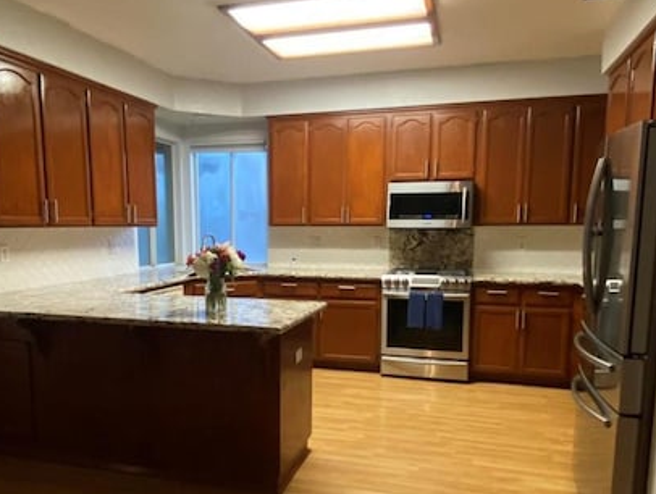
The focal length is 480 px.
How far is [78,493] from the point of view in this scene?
242cm

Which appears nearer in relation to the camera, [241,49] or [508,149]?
[241,49]

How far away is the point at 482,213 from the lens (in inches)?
177

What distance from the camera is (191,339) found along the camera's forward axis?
2502mm

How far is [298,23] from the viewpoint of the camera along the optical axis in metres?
3.10

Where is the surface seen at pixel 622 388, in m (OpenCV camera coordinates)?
(1.15, 0.56, 2.03)

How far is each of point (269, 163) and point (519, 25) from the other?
8.26ft

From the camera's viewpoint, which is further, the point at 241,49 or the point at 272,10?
the point at 241,49

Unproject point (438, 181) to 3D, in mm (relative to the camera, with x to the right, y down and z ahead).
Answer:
(983, -596, 4474)

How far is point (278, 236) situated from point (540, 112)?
2722 millimetres

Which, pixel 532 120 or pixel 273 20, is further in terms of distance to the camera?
pixel 532 120

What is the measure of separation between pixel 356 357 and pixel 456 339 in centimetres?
90

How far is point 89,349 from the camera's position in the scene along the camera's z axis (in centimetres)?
263

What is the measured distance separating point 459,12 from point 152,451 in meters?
3.21

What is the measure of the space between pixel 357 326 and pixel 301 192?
1.42 m

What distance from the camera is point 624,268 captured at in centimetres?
200

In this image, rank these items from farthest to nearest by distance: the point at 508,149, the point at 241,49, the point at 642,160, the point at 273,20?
the point at 508,149 > the point at 241,49 > the point at 273,20 > the point at 642,160

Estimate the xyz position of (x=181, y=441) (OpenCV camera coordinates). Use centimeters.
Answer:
(-79, 105, 256)

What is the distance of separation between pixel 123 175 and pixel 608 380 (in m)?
3.48

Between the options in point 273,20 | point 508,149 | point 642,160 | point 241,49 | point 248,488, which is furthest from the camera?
point 508,149

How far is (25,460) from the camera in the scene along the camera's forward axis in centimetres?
272

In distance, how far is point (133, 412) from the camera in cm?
261

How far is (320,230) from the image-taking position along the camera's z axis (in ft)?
16.7
